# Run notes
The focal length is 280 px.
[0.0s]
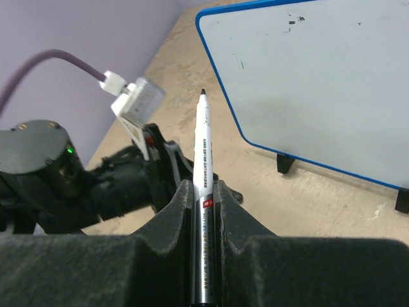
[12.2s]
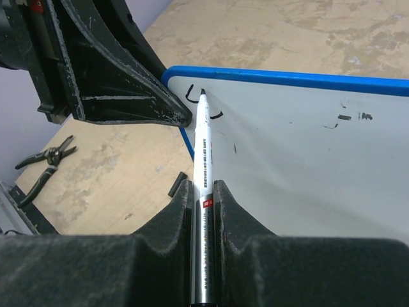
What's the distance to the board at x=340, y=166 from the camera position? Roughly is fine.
17 centimetres
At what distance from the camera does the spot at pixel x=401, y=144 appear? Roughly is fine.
14 centimetres
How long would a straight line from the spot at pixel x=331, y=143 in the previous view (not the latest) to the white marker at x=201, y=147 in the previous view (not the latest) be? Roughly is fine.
22 centimetres
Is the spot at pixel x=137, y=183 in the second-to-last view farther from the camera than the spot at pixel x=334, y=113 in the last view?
yep
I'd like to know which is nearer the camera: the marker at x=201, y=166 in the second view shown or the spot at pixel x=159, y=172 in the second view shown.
the marker at x=201, y=166 in the second view shown
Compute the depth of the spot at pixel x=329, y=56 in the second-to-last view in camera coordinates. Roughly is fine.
24 centimetres
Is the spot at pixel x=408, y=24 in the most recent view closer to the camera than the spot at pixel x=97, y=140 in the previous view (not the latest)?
yep
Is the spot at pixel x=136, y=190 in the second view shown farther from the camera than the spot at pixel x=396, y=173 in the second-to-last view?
yep
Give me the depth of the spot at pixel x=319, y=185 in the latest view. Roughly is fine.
19 centimetres
